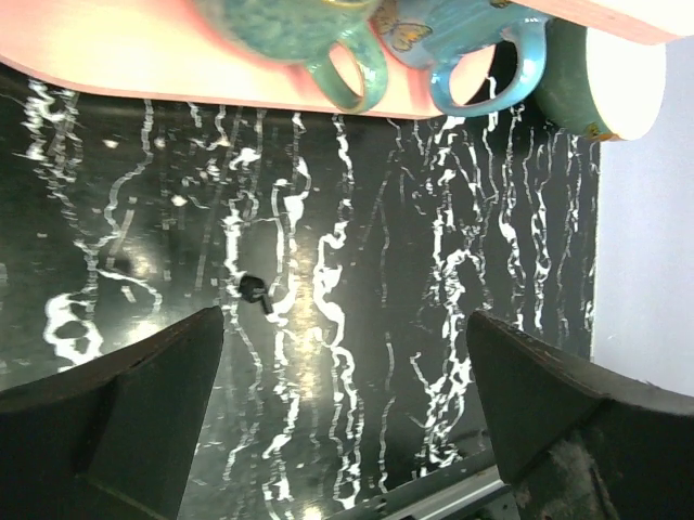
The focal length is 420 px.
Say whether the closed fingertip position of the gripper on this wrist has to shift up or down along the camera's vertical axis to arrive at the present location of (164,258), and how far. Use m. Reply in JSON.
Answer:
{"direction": "up", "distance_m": 0.023}

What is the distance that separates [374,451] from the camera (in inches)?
14.52

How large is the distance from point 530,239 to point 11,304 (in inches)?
17.90

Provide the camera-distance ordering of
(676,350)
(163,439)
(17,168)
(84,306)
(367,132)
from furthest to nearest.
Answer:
(676,350), (367,132), (84,306), (17,168), (163,439)

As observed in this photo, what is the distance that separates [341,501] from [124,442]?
0.32m

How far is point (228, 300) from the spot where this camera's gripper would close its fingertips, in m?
0.16

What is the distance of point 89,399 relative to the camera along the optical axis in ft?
0.24

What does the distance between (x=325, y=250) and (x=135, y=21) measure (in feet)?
0.61

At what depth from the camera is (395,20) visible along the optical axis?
11.06 inches

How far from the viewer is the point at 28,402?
65 mm

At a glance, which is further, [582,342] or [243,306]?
[582,342]

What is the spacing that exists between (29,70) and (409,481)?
16.28 inches

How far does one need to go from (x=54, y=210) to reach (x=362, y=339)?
0.760 feet

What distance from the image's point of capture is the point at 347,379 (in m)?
0.35

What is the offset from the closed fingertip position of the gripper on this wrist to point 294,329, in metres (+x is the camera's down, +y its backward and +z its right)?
(0.030, -0.169, -0.039)

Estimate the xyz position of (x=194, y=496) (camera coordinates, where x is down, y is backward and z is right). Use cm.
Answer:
(16.0, -28.7, -10.5)

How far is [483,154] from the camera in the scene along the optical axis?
414mm

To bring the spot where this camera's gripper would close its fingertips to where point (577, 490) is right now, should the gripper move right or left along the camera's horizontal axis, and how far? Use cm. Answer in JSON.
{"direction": "right", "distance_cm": 4.5}

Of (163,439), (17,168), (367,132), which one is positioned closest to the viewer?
(163,439)

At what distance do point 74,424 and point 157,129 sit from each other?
0.753 feet

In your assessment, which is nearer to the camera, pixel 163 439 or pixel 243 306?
pixel 163 439

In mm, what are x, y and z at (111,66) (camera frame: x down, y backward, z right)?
(-103, -219, -124)

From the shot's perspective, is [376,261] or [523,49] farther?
[376,261]

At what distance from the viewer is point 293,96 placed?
0.27 m

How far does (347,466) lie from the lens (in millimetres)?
355

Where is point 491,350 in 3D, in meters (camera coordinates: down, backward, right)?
(0.025, -0.123, 0.042)

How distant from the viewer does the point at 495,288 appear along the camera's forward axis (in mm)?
438
